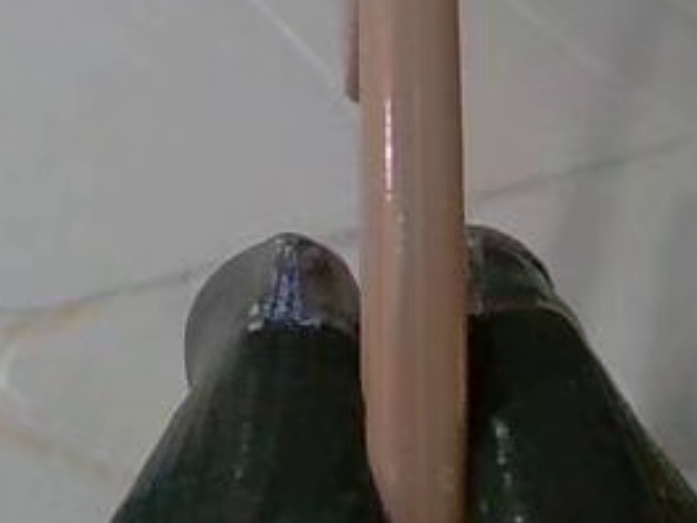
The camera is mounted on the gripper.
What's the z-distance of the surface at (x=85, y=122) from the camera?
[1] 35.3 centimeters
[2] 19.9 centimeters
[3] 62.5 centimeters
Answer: [2]
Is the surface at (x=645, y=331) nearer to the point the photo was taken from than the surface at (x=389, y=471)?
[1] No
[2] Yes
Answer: [1]
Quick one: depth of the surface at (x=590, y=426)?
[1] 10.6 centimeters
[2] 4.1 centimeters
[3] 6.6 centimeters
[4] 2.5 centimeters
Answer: [3]
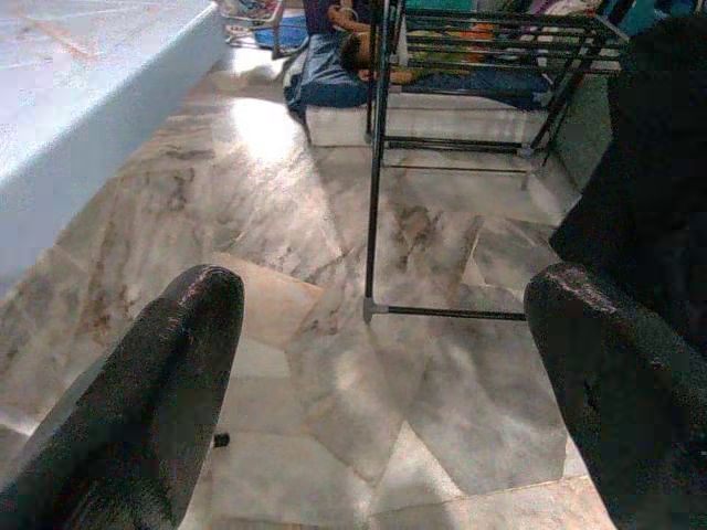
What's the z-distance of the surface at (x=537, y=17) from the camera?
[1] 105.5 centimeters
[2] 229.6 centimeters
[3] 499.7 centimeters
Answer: [1]
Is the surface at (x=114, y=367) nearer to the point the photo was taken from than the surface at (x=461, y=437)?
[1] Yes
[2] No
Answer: [1]
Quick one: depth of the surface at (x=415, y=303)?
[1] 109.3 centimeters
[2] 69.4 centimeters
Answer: [1]
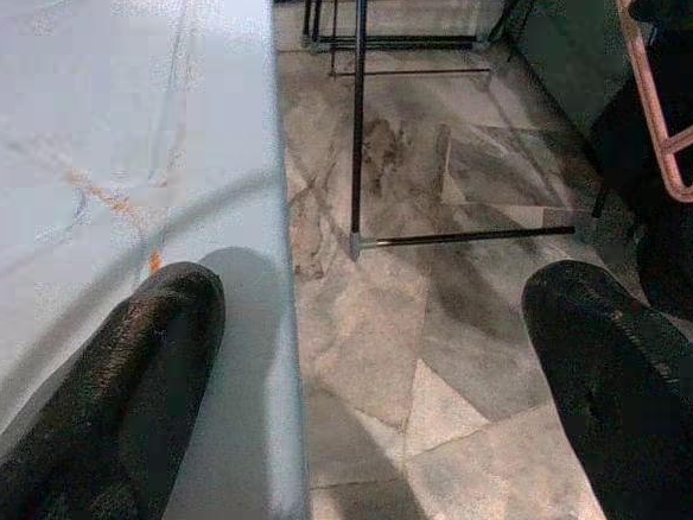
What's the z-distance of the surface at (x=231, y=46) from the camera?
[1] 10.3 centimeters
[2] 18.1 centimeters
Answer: [2]
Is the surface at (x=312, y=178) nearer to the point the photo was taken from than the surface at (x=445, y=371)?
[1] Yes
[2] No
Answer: [2]
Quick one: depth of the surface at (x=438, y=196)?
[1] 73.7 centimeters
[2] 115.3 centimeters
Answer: [2]
